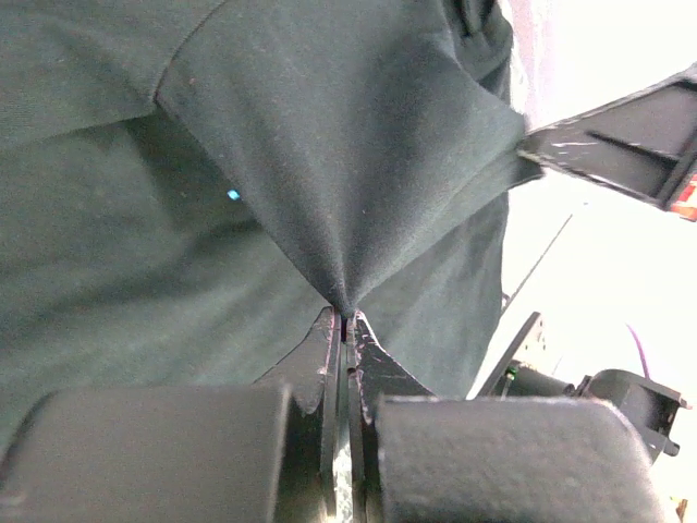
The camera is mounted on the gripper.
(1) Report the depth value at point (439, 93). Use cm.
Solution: 22.8 centimeters
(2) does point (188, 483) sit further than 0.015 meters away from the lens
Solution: Yes
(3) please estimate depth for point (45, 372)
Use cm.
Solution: 16.1 centimeters
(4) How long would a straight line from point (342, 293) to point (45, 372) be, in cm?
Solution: 12.0 centimeters
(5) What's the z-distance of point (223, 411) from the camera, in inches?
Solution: 1.3 inches
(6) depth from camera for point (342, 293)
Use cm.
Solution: 14.4 centimeters
